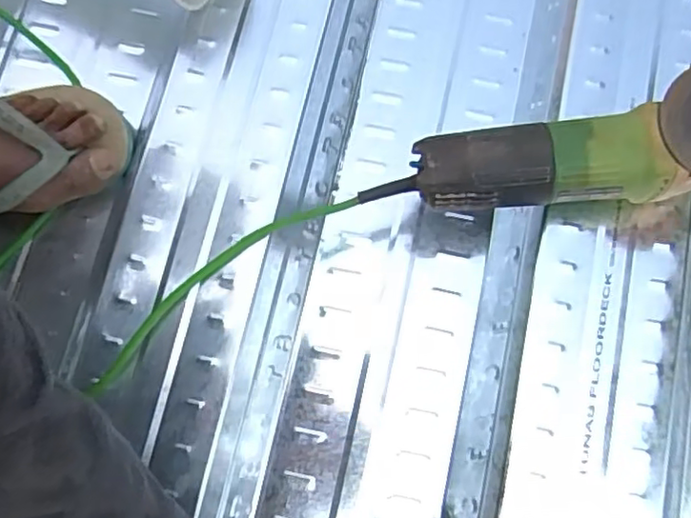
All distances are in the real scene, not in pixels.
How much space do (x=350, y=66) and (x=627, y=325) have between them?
33.2 centimetres

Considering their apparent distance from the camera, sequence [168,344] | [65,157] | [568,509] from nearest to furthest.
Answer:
[568,509], [168,344], [65,157]

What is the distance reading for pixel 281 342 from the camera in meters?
0.527

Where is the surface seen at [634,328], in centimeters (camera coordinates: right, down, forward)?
(22.4, 5.4, 48.0)

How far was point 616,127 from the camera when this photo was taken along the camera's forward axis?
466 millimetres

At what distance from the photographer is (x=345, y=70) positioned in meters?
0.587

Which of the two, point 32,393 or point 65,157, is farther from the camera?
point 65,157

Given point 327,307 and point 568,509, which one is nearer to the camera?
point 568,509

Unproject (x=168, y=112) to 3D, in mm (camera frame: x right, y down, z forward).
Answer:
(-148, -122, 548)

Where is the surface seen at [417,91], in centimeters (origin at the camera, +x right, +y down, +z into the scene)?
(6.7, -15.3, 58.7)

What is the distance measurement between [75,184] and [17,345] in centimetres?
28.0

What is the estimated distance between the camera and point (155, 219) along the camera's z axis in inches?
20.55

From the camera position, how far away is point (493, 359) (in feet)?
1.654

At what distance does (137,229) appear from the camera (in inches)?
20.57

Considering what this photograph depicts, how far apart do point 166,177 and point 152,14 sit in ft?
0.680

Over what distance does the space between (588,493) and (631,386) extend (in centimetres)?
8.7

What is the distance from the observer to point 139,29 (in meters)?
0.643

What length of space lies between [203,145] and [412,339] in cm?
23.6

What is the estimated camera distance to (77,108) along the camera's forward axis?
0.580m

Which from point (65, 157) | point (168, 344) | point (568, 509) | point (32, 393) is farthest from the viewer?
point (65, 157)

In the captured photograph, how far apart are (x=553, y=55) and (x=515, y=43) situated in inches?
1.94

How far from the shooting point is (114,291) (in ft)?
1.667
